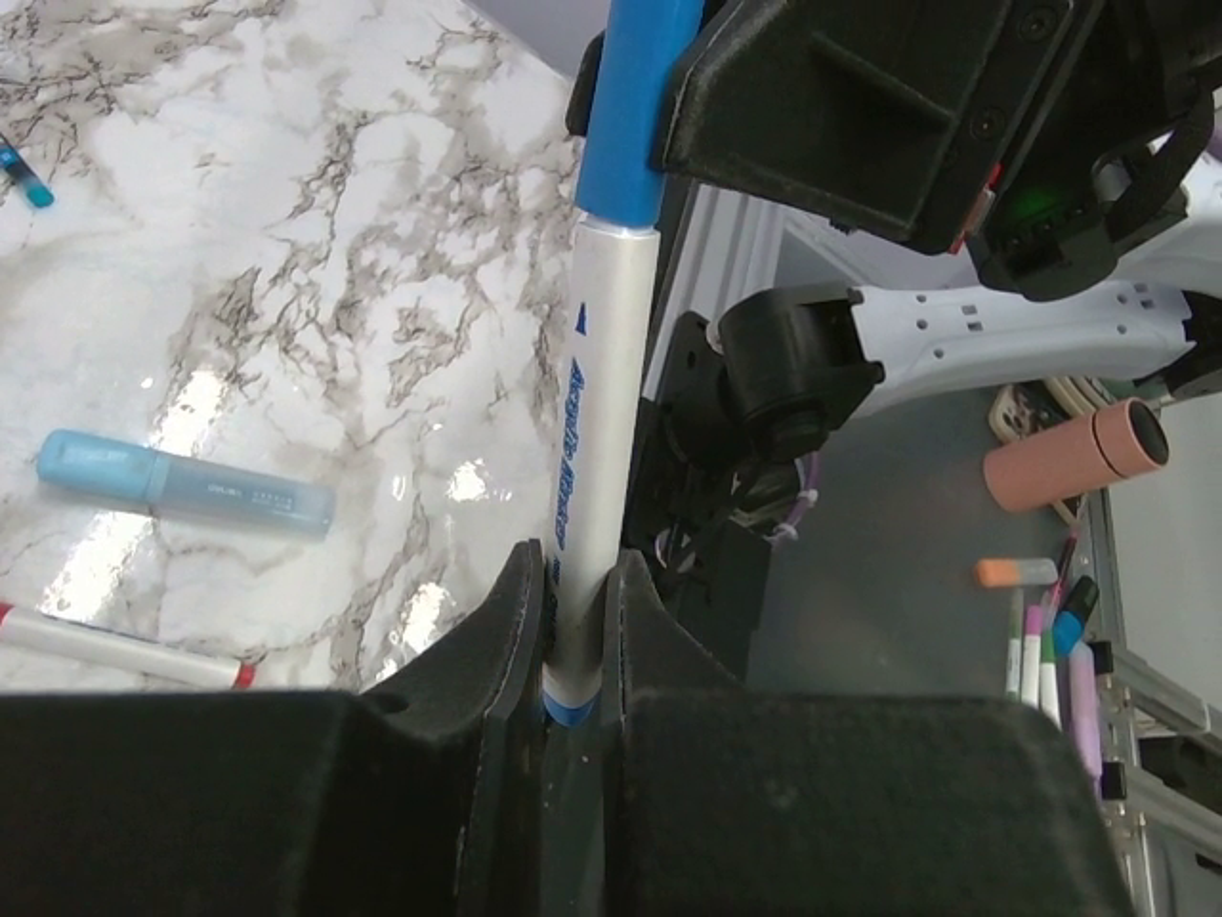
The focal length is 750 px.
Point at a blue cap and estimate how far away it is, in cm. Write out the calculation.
Location: (111, 469)
Opposite edges: (93, 493), (106, 439)
Size in pixels = √((106 - 93)² + (493 - 439)²) = 56 px
Real size ≈ 2.3 cm
Distance from the camera = focal length × real size / size in pixels = 750 × 2.3 / 56 = 30.8 cm
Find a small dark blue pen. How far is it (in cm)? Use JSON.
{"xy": [41, 191], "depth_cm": 34.6}
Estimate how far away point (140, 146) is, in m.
0.38
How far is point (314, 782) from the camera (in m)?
0.03
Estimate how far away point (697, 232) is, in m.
0.61
